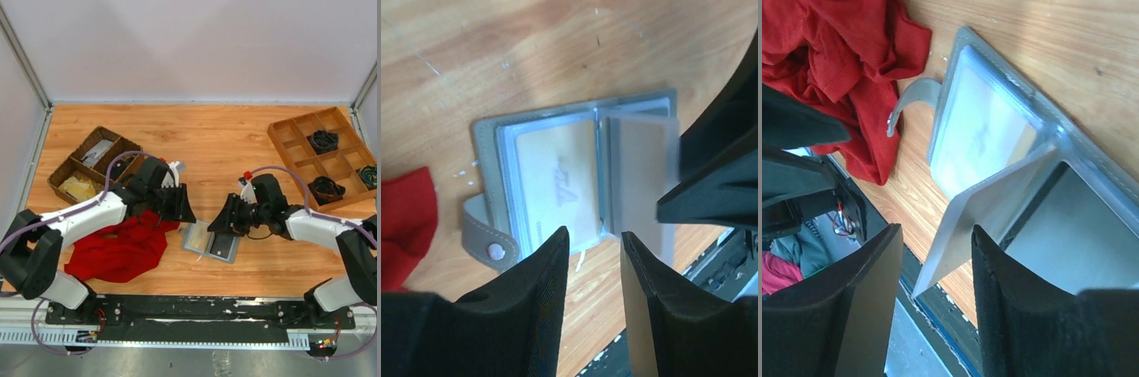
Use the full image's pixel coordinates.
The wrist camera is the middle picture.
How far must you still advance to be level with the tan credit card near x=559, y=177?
Approximately 6.0 centimeters.
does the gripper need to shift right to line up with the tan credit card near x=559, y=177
No
